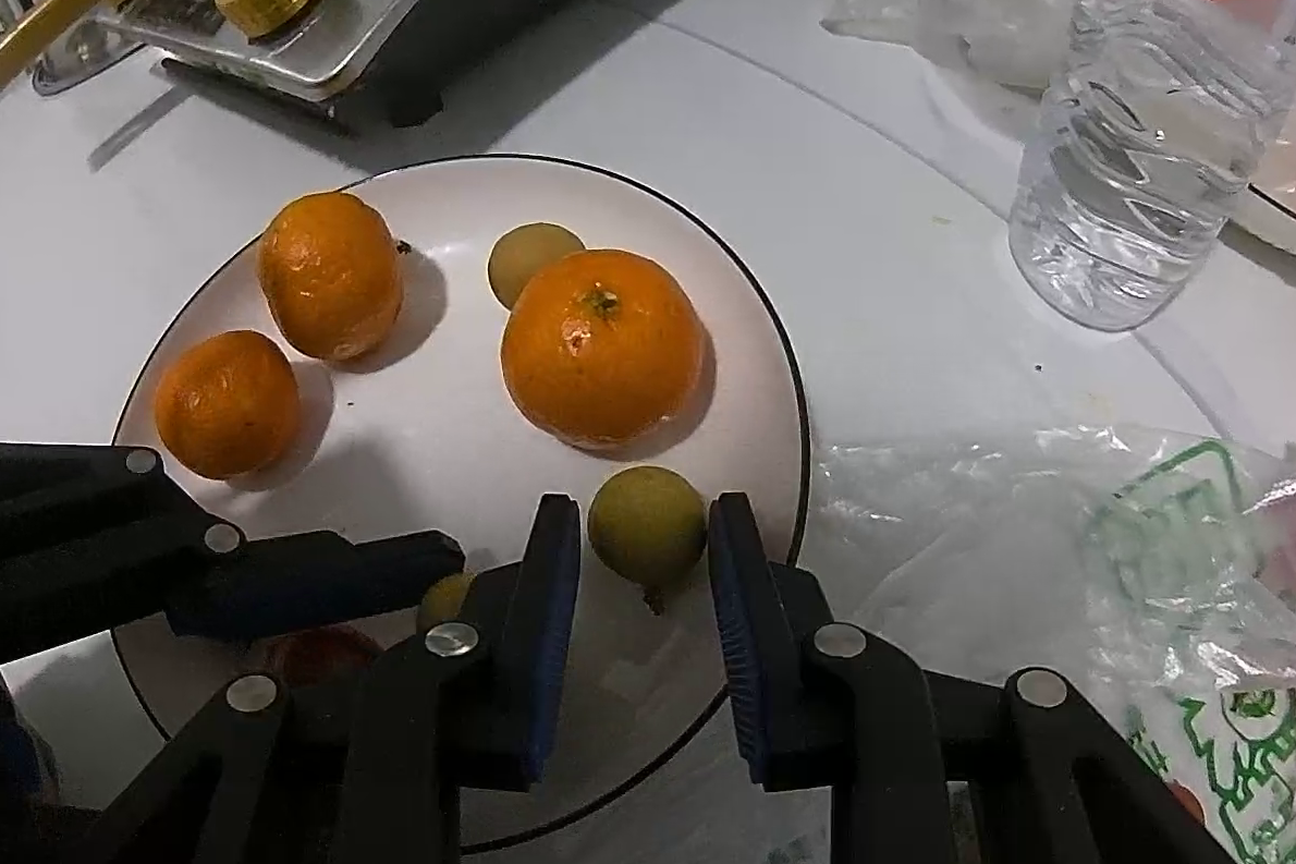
[request] Edge to edge, how wide is the largest? A rough figure will do.
[reply] 4 cm.
[request] Quick one: depth of the largest? A rough figure will do.
[reply] 13 cm.
[request] For the plate and the small yellow-green fruit, which is farther from the camera?
[reply] The plate.
[request] Compute the norm of the vector from the largest seen at x=604, y=347 to the small yellow-green fruit seen at x=646, y=526. A rough figure will do.
[reply] 4 cm.
